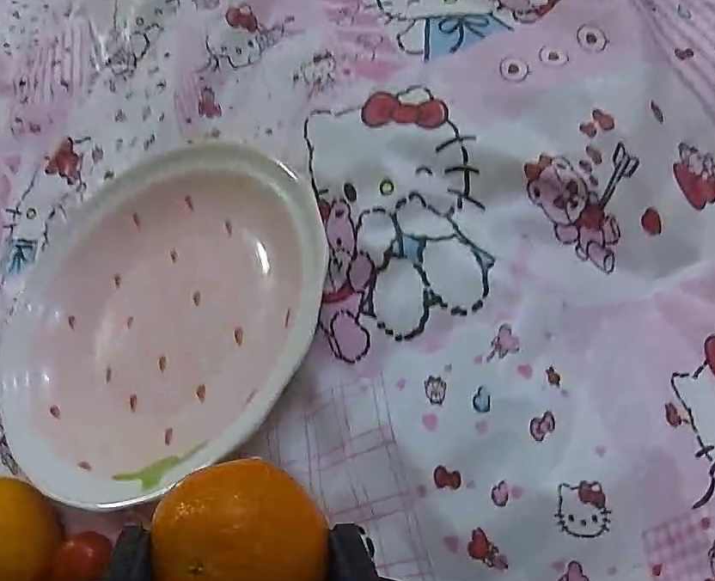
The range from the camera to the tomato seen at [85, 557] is 18.8 cm.
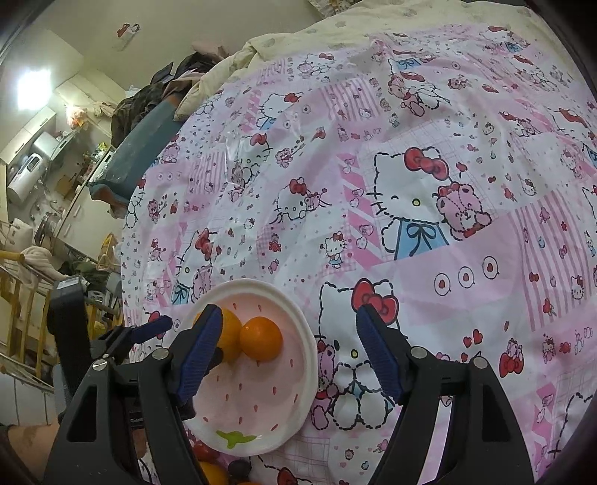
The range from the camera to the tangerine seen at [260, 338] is 20.2 cm.
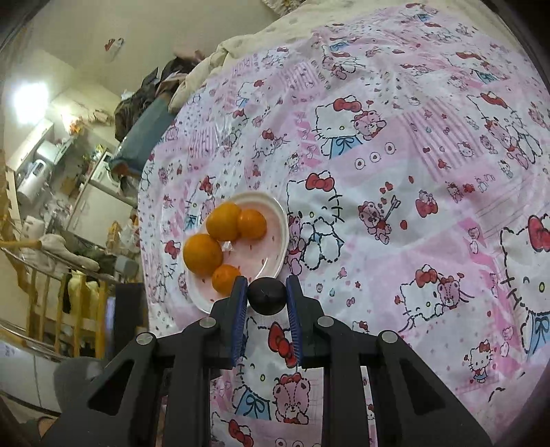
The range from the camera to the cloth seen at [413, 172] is 19.2 cm.
